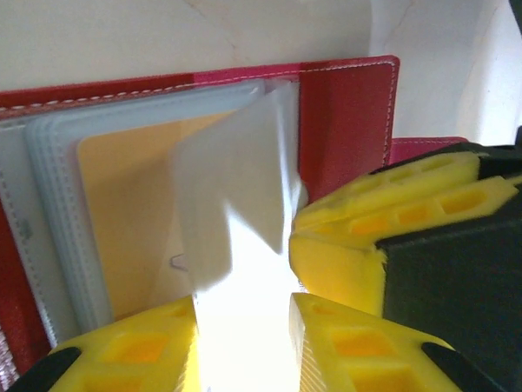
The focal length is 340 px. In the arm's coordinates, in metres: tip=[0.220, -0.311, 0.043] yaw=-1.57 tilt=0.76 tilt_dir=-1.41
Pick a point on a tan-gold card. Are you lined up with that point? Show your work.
Tan-gold card: at (127, 210)
Going straight down, the gripper lands at: (207, 279)
Gap right in the picture ≈ -0.022 m
Gap up in the picture ≈ 0.030 m
Picture right, in the arm's axes = (cos(yaw), sin(yaw)) = (cos(-1.57), sin(-1.57)) = (0.001, -1.000)
Picture up, in the arm's axes = (-sin(yaw), cos(yaw)) = (1.000, 0.001)
Move = gap right × picture right + gap up × picture up = -0.022 × (0.001, -1.000) + 0.030 × (1.000, 0.001) = (0.030, 0.022) m
New position = tip + move = (0.220, -0.311) + (0.030, 0.022) = (0.250, -0.289) m
Distance to move = √(0.030² + 0.022²) = 0.037 m
Lined up (within 0.02 m)? 0.037 ≥ 0.02, so no
